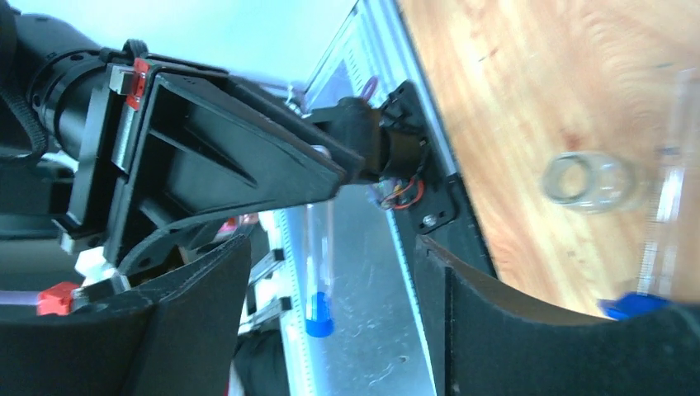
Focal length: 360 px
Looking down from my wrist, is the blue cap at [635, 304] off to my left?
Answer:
no
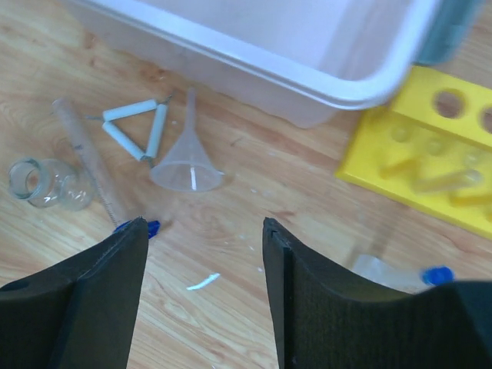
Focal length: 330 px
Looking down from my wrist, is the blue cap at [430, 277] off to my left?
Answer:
no
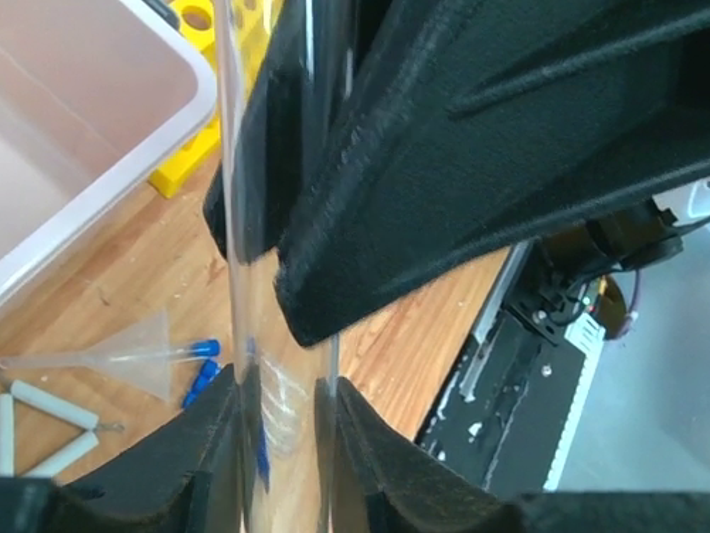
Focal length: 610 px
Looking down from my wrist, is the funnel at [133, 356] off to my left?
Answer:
yes
